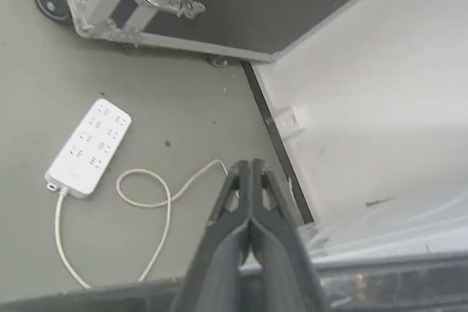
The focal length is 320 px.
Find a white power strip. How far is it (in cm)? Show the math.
Pixel: (77, 169)
Edges: (69, 138), (107, 164)
Size in pixels = √((107 - 69)² + (164 - 138)²) = 46 px
Physical size ≈ 9.9 cm
Distance from the camera = focal length · physical size / size in pixels = 320 · 9.9 / 46 = 68.9 cm
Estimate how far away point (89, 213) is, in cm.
68.6
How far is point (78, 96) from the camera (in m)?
0.792
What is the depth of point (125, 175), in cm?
78.7
